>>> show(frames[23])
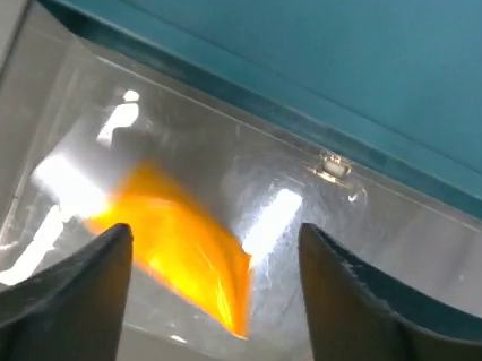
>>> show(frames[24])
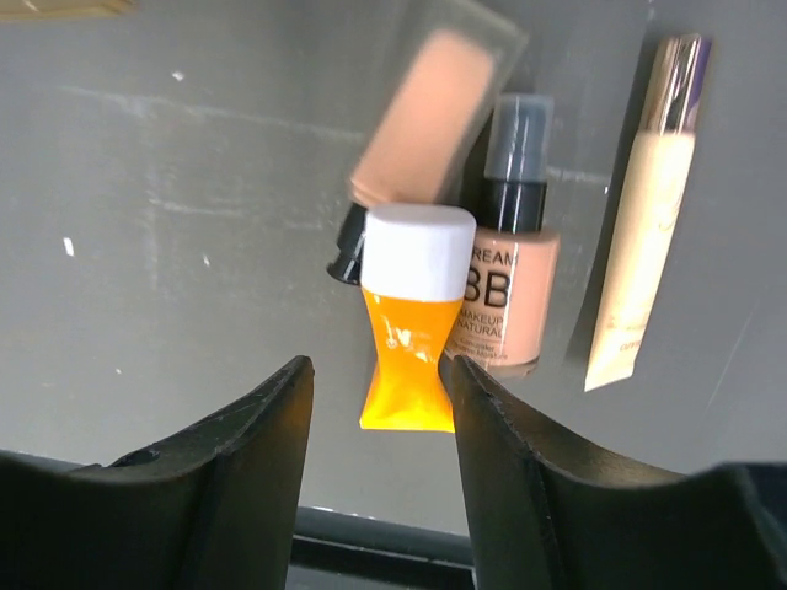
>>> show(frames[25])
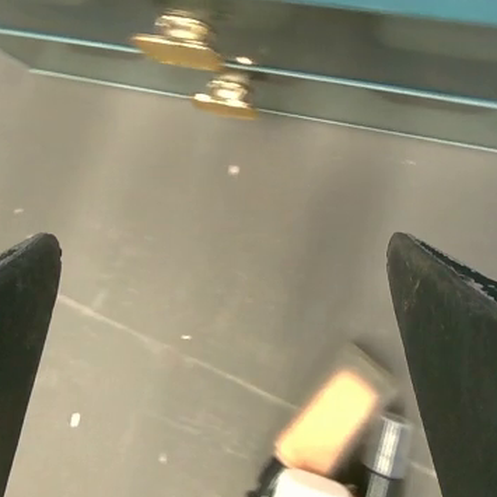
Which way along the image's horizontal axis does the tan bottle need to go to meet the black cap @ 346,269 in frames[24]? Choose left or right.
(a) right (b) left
b
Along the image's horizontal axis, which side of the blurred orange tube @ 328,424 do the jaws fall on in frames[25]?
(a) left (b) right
a
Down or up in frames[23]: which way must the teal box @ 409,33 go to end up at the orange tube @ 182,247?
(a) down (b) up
a
